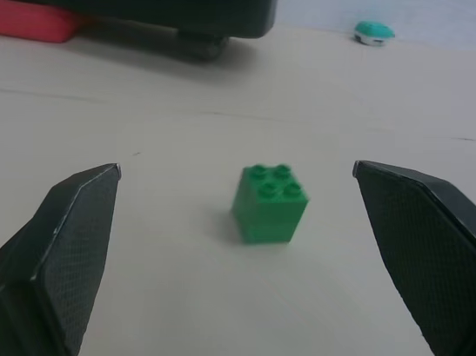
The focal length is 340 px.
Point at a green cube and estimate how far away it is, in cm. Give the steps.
Location: (271, 201)
Edges: (269, 168), (271, 243)
Span in pixels = √((271 - 269)² + (243 - 168)²) = 75 px
Actual span ≈ 3.9 cm
Depth = focal length × actual span / span in pixels = 340 × 3.9 / 75 = 17.7 cm
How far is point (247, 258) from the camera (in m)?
0.171
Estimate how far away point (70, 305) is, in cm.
6.4
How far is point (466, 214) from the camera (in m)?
0.065
